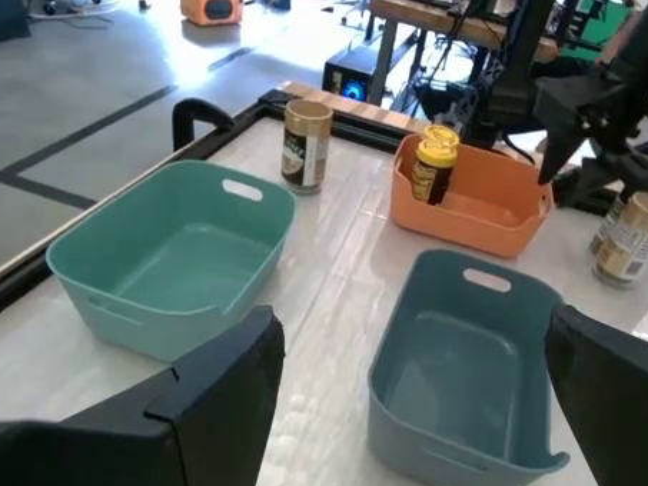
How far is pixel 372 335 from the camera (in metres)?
0.46

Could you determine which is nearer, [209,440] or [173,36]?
[209,440]

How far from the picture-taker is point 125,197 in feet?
1.47

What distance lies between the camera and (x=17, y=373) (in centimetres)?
38.2

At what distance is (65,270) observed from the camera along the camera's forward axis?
39.0cm

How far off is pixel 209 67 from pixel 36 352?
10.627 feet

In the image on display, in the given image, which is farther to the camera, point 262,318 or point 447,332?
point 447,332

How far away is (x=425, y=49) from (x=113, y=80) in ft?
6.82

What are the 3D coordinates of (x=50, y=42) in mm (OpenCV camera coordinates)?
(-1814, -1343, 3290)

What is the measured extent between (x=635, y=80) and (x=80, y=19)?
4.26 metres

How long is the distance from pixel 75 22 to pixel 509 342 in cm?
418.5

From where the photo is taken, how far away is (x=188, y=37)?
374.2cm

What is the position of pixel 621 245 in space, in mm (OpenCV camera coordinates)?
(365, 3, 532)

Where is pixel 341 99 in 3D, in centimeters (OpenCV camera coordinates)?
(3.7, -28.7, 93.1)

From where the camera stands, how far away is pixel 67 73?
2.94 meters

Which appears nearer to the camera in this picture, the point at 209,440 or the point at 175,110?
the point at 209,440

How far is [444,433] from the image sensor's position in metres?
0.37

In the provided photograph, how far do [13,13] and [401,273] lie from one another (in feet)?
12.18

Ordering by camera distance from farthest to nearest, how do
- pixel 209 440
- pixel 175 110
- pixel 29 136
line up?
pixel 29 136, pixel 175 110, pixel 209 440

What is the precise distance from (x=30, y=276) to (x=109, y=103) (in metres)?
2.56

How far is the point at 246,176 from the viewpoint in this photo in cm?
50.4

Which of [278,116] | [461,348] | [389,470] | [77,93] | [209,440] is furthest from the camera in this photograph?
[77,93]

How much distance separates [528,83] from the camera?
63.4 centimetres
